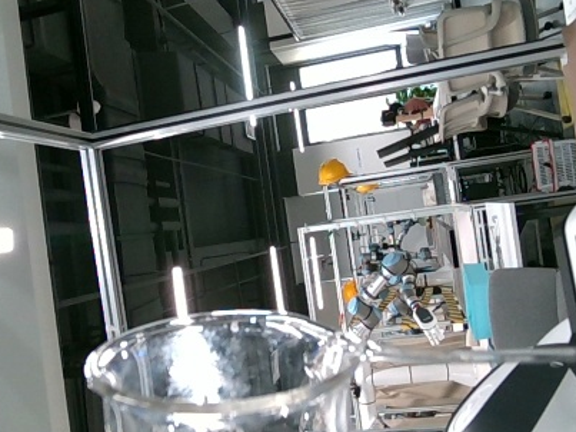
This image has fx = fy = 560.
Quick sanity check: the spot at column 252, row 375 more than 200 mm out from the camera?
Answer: no
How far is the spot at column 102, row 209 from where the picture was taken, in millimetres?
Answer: about 1378 mm
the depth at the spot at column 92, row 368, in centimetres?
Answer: about 10.3 cm
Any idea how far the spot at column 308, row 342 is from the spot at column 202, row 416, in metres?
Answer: about 0.038 m
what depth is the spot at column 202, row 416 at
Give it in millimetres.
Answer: about 88 mm
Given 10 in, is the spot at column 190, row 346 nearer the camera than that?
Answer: yes
